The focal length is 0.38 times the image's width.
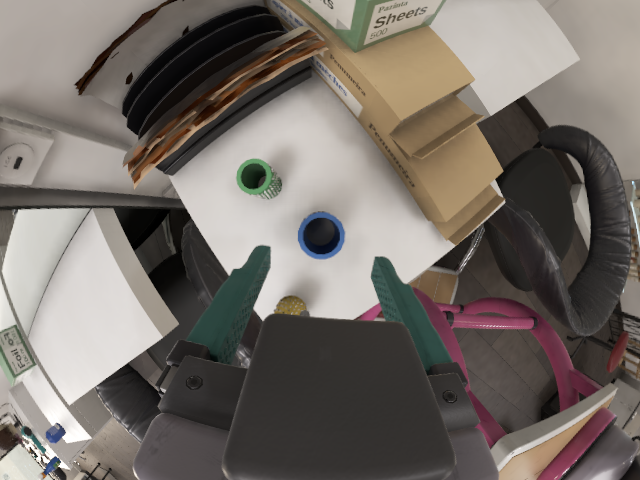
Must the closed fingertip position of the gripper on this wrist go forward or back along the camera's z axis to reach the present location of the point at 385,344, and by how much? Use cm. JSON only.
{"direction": "back", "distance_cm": 12.6}

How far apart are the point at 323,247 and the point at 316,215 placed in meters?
0.053

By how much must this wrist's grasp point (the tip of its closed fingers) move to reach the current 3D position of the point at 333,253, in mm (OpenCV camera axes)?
(9, -4, 26)

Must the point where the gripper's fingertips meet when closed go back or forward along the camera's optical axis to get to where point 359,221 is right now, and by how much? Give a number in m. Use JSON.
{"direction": "forward", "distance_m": 0.086}

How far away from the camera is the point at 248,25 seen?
0.534 feet

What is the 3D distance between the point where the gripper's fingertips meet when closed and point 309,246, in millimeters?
48

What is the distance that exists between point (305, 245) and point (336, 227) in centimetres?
3.4

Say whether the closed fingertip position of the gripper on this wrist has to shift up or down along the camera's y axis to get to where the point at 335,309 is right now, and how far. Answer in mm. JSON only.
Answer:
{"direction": "down", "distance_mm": 62}

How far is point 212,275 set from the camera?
0.394 metres

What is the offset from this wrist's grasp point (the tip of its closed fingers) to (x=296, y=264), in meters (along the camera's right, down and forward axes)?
(-0.026, 0.011, 0.090)

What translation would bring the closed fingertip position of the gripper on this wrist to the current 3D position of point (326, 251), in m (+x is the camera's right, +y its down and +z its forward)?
(0.004, -0.006, 0.038)

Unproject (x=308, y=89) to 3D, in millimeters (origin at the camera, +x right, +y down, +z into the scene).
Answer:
(-13, -169, 238)

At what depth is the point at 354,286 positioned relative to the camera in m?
0.261

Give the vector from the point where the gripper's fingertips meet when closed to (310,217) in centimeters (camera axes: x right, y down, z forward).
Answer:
(-0.9, -3.3, 2.3)

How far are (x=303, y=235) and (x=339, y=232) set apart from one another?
30 mm

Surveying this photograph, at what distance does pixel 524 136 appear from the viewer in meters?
1.052

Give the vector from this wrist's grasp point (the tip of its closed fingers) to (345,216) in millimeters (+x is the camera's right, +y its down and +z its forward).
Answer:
(25, -40, 85)

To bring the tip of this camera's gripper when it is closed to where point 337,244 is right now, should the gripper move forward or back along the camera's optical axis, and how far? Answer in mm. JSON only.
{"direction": "forward", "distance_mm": 28}

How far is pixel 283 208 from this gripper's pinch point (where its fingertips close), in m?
0.104

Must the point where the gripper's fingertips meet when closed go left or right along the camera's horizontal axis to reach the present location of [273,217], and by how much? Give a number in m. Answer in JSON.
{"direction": "left", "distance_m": 0.050}
